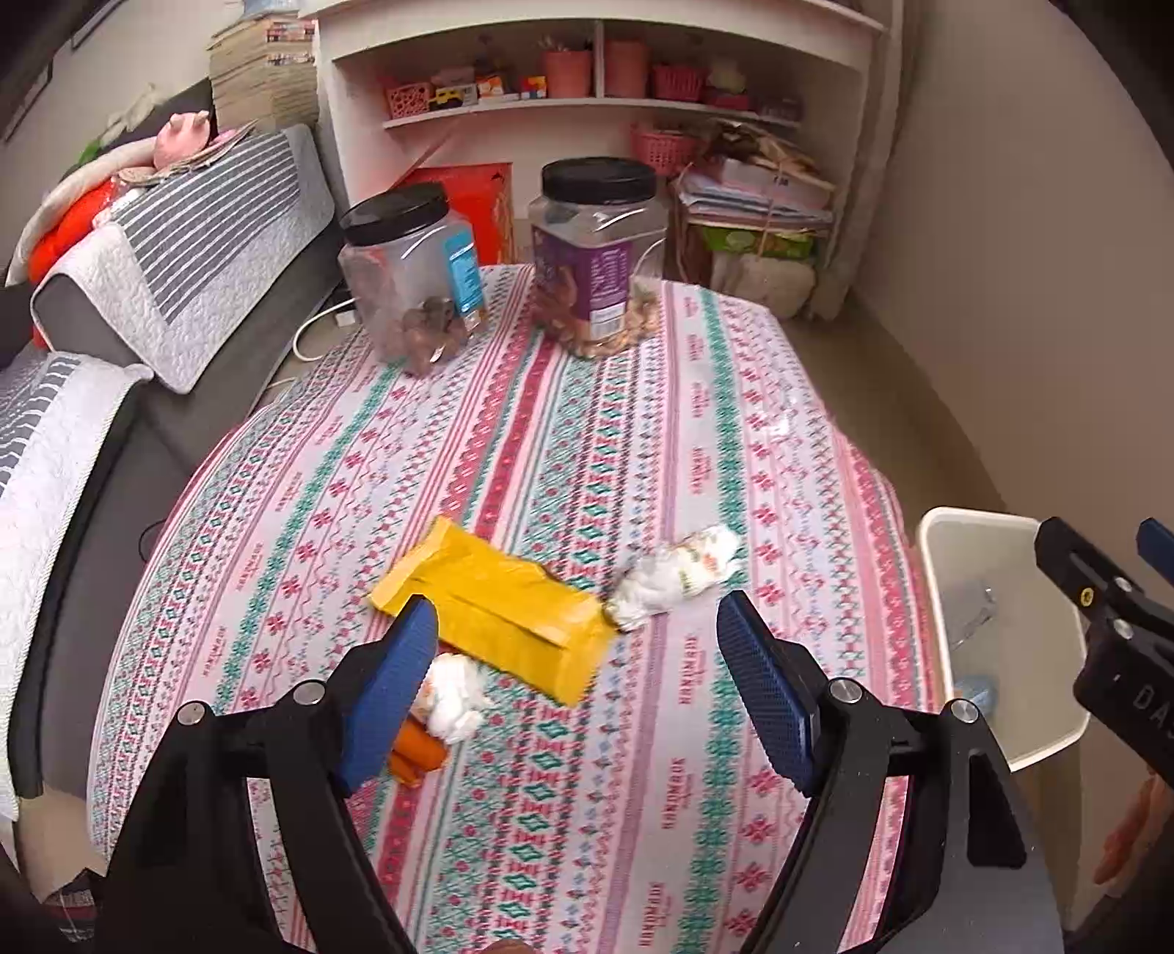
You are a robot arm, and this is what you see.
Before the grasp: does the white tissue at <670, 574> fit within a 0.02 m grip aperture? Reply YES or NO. NO
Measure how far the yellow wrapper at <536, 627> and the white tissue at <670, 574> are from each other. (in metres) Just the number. 0.077
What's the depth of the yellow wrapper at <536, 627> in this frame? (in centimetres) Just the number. 23.2
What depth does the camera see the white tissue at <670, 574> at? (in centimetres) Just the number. 23.6
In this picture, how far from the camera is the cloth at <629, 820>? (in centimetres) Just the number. 18.3
